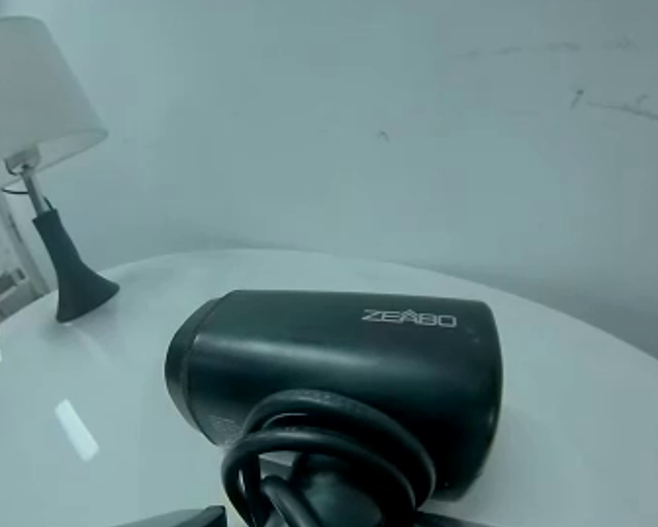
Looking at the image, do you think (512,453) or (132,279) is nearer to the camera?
(512,453)

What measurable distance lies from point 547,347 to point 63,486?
0.340 m

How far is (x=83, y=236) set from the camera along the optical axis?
899 mm

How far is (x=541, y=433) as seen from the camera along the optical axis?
0.121 metres

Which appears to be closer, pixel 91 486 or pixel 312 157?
pixel 91 486

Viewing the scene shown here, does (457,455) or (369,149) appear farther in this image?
(369,149)

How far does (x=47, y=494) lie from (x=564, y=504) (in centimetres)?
29.4

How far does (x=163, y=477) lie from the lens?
0.117 metres

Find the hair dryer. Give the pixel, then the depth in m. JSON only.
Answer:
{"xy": [339, 375], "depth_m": 0.087}

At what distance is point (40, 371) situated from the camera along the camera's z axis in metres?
0.222

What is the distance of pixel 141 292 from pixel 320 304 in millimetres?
348

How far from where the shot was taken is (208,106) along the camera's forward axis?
1.235 feet

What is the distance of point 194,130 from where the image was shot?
407mm

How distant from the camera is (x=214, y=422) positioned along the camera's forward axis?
0.091 m

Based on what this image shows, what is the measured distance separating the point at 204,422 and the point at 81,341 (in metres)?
0.286

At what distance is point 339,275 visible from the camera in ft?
1.032

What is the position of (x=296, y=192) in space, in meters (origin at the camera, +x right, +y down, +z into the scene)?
(-0.037, -0.083, 0.359)

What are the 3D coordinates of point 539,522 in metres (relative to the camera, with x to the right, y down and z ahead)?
(0.096, 0.102, 0.080)
